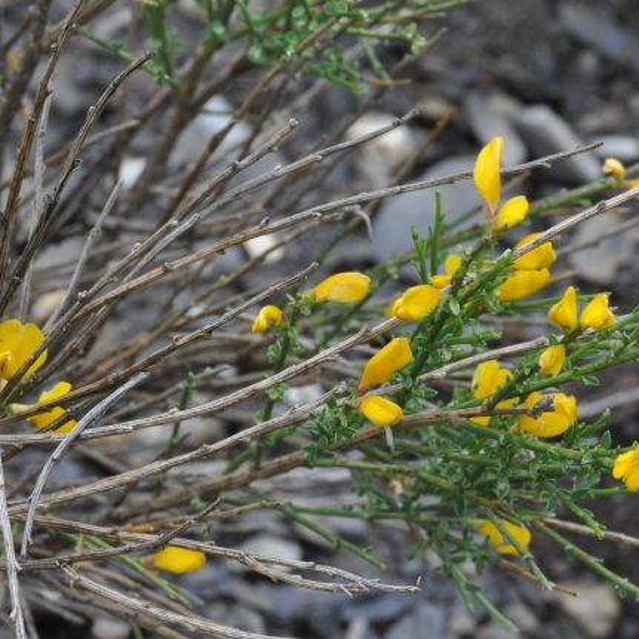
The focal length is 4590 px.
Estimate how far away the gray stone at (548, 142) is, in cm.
169.8
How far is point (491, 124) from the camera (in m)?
1.69
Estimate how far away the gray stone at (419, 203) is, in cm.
155.4
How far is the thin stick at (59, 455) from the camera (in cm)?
104.3
